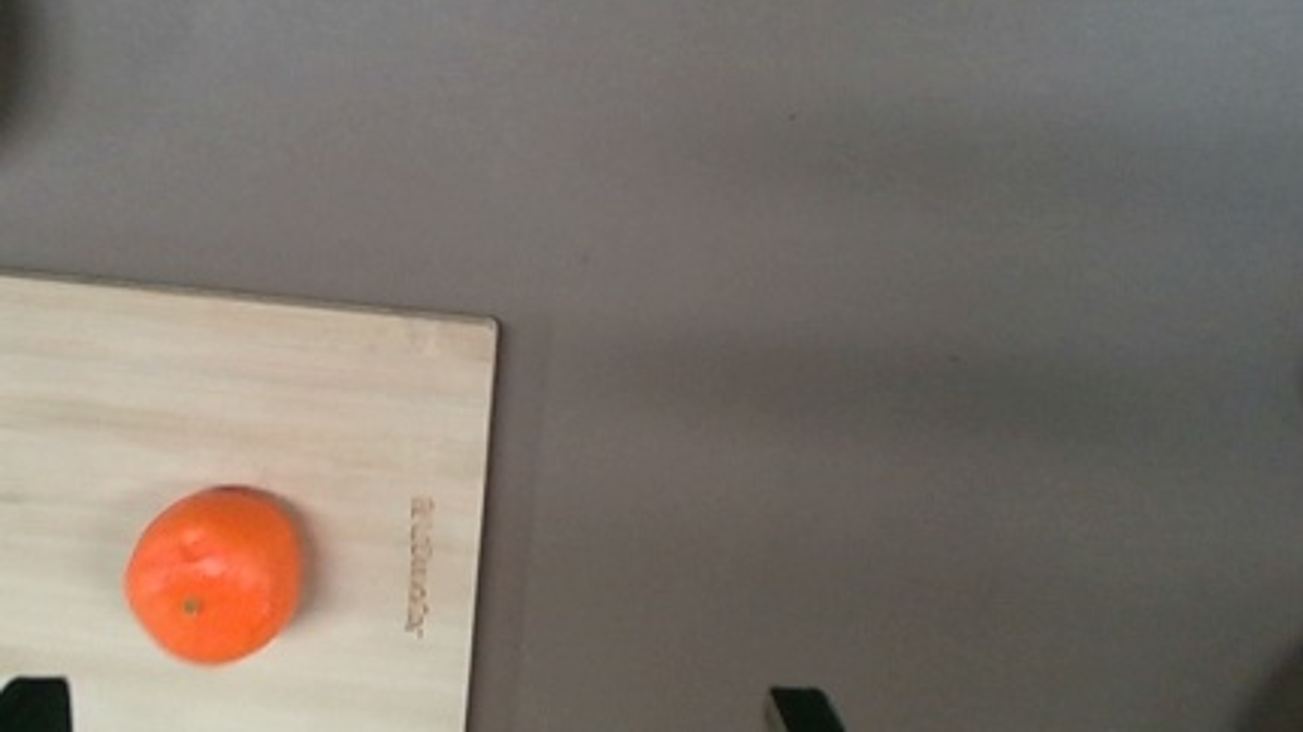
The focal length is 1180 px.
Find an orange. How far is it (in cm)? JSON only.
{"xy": [213, 582], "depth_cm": 49.3}
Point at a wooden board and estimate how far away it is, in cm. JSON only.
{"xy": [92, 400], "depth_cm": 53.9}
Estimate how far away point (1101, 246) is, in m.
0.495
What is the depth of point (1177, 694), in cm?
54.1
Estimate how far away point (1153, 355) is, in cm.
50.4
